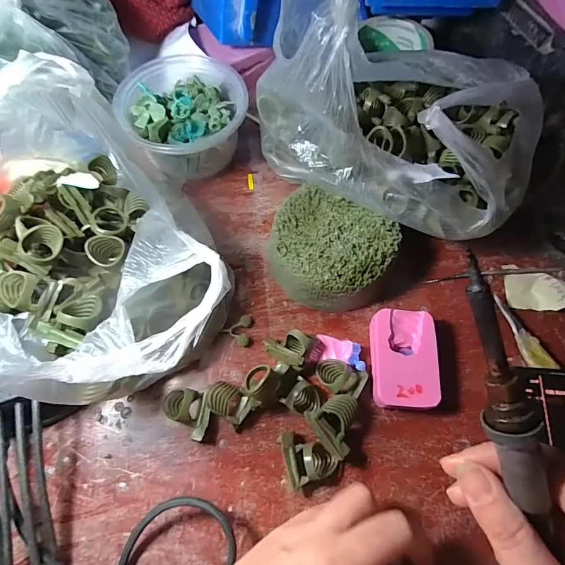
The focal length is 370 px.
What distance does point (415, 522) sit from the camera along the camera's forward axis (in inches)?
9.79

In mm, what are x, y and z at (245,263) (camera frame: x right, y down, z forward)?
(-33, -17, 333)

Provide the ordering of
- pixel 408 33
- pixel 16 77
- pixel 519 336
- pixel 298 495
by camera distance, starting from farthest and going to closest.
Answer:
1. pixel 408 33
2. pixel 519 336
3. pixel 298 495
4. pixel 16 77

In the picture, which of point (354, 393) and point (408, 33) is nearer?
point (354, 393)

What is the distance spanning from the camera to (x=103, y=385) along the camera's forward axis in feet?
0.77

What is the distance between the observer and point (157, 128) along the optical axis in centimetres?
32.6

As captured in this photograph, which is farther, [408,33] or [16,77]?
[408,33]

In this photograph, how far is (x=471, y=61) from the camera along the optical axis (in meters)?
0.28

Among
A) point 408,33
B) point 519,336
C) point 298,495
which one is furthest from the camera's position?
point 408,33

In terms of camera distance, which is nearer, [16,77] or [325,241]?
[16,77]

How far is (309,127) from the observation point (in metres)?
0.28

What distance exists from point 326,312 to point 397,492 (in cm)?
13.8

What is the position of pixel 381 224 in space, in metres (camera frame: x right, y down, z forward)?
(0.078, -0.046, 0.295)

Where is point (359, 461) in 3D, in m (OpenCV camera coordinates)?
(0.055, 0.127, 0.267)

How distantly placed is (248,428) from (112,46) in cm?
35.7

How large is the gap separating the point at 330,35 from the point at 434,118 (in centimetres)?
8.1

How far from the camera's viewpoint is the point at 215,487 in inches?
10.23

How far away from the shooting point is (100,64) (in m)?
0.34

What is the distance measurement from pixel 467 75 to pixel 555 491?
275 millimetres

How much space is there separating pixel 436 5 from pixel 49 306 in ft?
1.38

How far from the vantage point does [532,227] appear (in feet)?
1.11

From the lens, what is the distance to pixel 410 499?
255mm

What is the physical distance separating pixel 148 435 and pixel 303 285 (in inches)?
6.29
